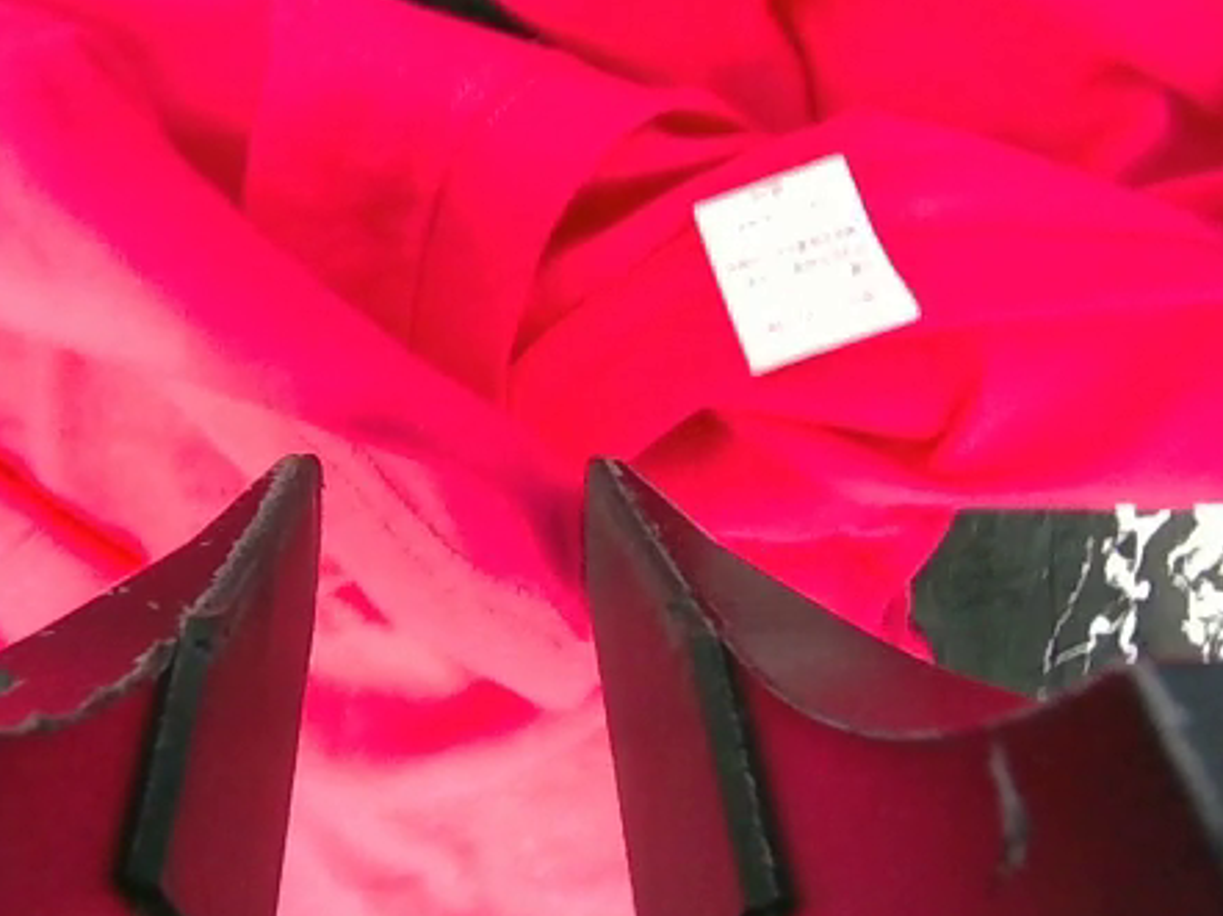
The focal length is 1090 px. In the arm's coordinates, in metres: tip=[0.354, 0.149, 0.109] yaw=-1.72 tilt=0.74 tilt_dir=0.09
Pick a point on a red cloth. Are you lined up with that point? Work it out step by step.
Red cloth: at (12, 206)
Going straight down, the gripper lands at: (470, 460)
Error right in the image ≈ -0.072 m
Error up in the image ≈ 0.038 m
Image right, in the arm's axes = (cos(yaw), sin(yaw)) = (cos(-1.72), sin(-1.72)) = (-0.149, -0.989)
Image up, in the arm's axes = (-sin(yaw), cos(yaw)) = (0.989, -0.149)
Move = error right × image right + error up × image up = -0.072 × (-0.149, -0.989) + 0.038 × (0.989, -0.149) = (0.048, 0.066) m
Goal = tip + move = (0.354, 0.149) + (0.048, 0.066) = (0.402, 0.215) m
Length of the move = √(0.048² + 0.066²) = 0.082 m
Lined up (within 0.02 m)? 0.082 ≥ 0.02, so no
